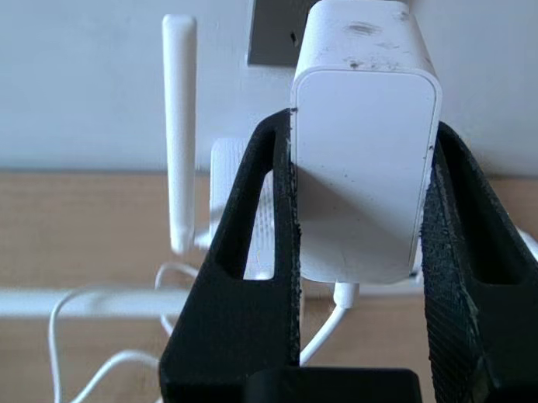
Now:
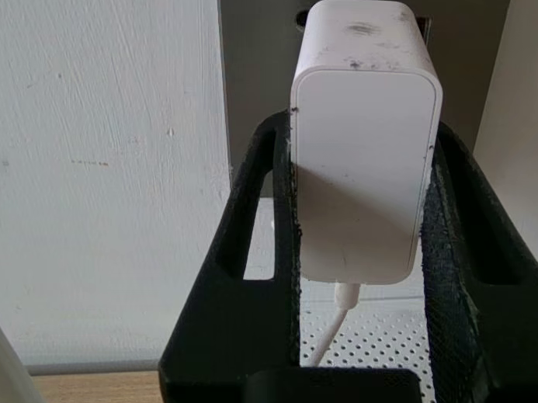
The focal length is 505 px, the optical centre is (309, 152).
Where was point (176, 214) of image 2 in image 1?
[214, 73]
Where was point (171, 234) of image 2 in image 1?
[209, 84]
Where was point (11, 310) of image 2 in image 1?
[102, 127]
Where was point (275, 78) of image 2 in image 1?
[281, 1]
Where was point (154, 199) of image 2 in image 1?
[203, 62]
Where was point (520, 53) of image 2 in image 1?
[404, 0]
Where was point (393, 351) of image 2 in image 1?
hidden
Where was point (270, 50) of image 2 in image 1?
out of view
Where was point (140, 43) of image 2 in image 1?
out of view
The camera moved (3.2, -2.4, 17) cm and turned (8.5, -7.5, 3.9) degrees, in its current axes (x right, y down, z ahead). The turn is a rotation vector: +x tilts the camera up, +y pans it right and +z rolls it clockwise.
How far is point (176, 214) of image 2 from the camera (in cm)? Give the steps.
Same point in image 1: (214, 73)
Lens distortion: small
With the camera's turn undone = (214, 73) rotated by (-8.5, 7.5, -3.9) degrees = (279, 153)
Shift in x = 279 - 176 = 103 px
Pixels from centre = 279 - 309 = -30 px
Depth = (focal length · move right - pixels from centre · move ahead) / shift = (505 · 3.2 - (-30) · 17) / 103 = (1616 - (-510)) / 103 = 2126 / 103 = 20.6 cm
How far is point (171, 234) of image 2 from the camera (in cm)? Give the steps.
Same point in image 1: (209, 84)
Lens distortion: small
With the camera's turn undone = (209, 84) rotated by (-8.5, 7.5, -3.9) degrees = (275, 164)
Shift in x = 275 - 171 = 104 px
Pixels from centre = 275 - 309 = -34 px
Depth = (focal length · move right - pixels from centre · move ahead) / shift = (505 · 3.2 - (-34) · 17) / 104 = (1616 - (-578)) / 104 = 2194 / 104 = 21.1 cm
